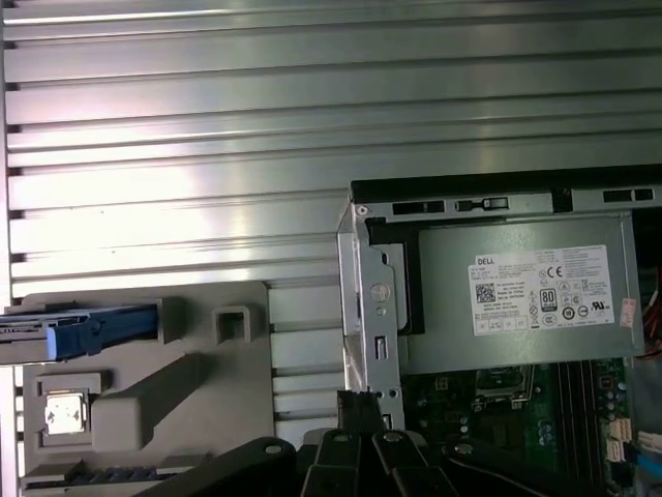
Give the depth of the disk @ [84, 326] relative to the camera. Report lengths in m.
Close to 0.226 m.
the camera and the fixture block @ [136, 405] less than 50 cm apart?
Yep.
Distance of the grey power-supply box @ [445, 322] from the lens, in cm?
21.6 cm from the camera.
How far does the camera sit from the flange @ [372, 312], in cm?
20.1 cm.
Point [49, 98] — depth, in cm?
I'd estimate 37.7 cm.
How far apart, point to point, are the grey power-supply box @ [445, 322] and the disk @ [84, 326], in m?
Just about 0.199 m.
